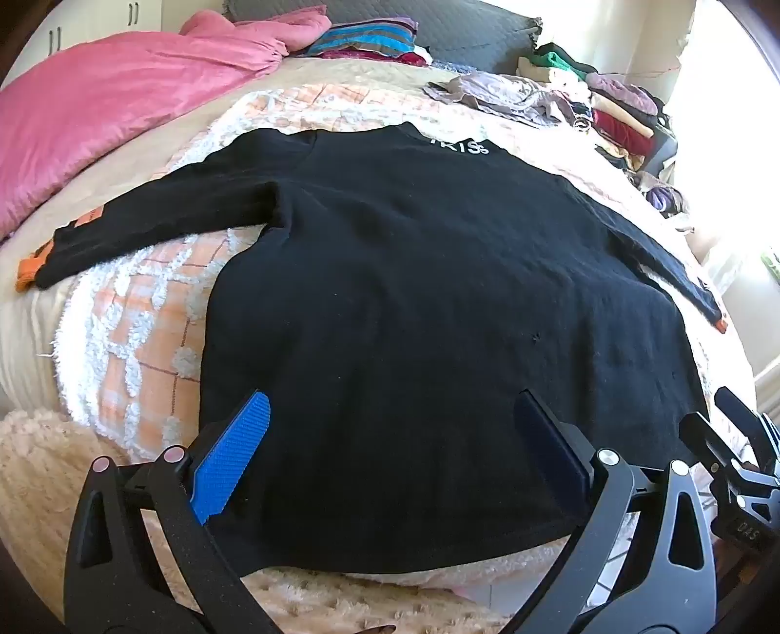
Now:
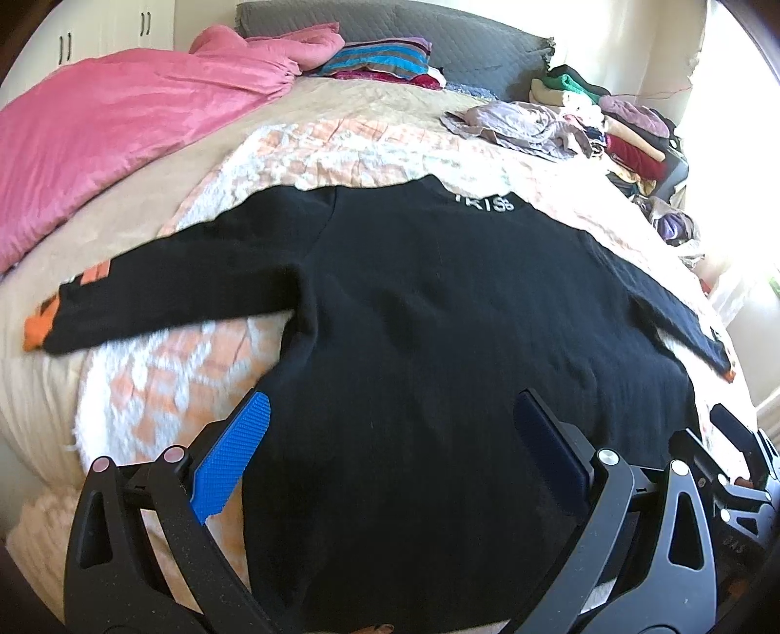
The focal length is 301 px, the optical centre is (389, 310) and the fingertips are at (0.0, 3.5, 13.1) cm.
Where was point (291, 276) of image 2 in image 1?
[269, 190]
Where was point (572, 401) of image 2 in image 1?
[549, 296]
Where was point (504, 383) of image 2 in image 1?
[474, 273]
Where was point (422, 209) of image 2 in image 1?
[398, 148]
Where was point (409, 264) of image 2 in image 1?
[382, 186]
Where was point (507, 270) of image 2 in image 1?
[480, 196]
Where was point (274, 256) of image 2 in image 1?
[254, 179]
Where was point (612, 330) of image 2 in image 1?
[590, 254]
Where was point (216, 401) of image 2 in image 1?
[190, 293]
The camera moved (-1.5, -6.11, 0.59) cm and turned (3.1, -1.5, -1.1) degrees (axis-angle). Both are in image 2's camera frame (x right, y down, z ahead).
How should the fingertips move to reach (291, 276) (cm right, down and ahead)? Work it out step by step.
Match in image 1: (269, 190)
Lens distortion: too large to triangulate
Estimated depth: about 21.4 cm
Right of the camera: about -7.3 cm
Down from the camera: about -2.6 cm
Offset = (right, down, depth) - fingertips = (-7.3, -2.6, 21.4) - (0.0, 3.5, 13.1) = (-7.3, -6.1, 8.3) cm
Between the fingers? no
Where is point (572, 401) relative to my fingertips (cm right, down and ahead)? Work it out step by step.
Match in image 1: (549, 296)
Lens distortion: too large to triangulate
Estimated depth: about 18.0 cm
Right of the camera: about 13.1 cm
Down from the camera: about 6.5 cm
Offset = (right, down, depth) - fingertips = (13.1, 6.5, 18.0) - (0.0, 3.5, 13.1) = (13.1, 3.0, 4.9) cm
Between the fingers? no
